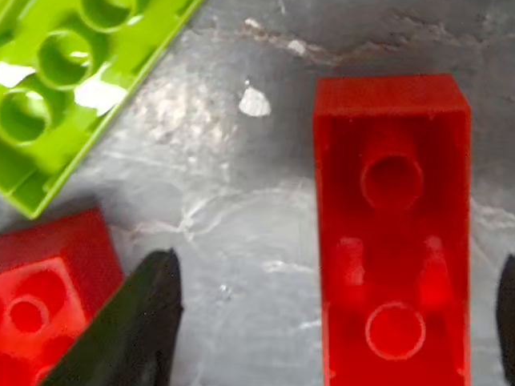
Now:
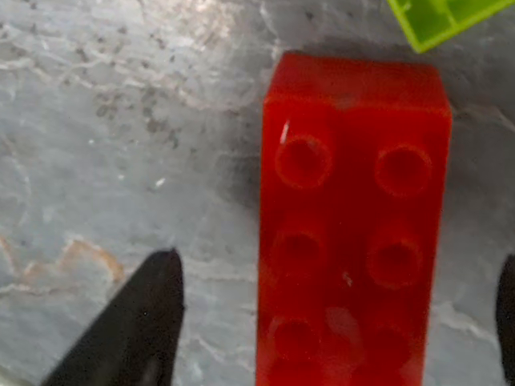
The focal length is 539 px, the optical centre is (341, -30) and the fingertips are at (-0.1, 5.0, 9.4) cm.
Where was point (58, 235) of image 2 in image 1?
out of view
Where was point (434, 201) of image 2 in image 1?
[61, 330]
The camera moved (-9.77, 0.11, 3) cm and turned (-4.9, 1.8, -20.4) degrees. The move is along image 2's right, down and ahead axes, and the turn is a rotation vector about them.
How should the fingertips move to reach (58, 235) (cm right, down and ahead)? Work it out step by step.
In image 1: out of view, so can't triangulate
Estimated depth: about 12.0 cm
Right of the camera: about -6.3 cm
Down from the camera: about 5.5 cm
Offset = (right, down, depth) - fingertips = (-6.3, 5.5, 12.0) - (-0.1, 5.0, 9.4) = (-6.2, 0.5, 2.6) cm
Between the fingers? no
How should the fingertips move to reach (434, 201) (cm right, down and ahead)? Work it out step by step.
In image 1: (61, 330)
Lens distortion: small
Corrected for the turn = (61, 330) rotated by (4.9, -1.8, 20.4) degrees = (-46, 156)
Parallax in x = -46 - 434 = -480 px
Pixels from centre = -46 - 341 = -387 px
Depth = (focal length * move right - pixels from centre * move ahead) / parallax = (539 * (-9.77) - (-387) * 3) / (-480) = (-5266.03 - (-1161)) / (-480) = -4105.03 / (-480) = 8.6 cm
Right of the camera: about 1.5 cm
Down from the camera: about 3.4 cm
Offset = (right, down, depth) - fingertips = (1.5, 3.4, 8.6) - (-0.1, 5.0, 9.4) = (1.6, -1.6, -0.8) cm
Between the fingers? no
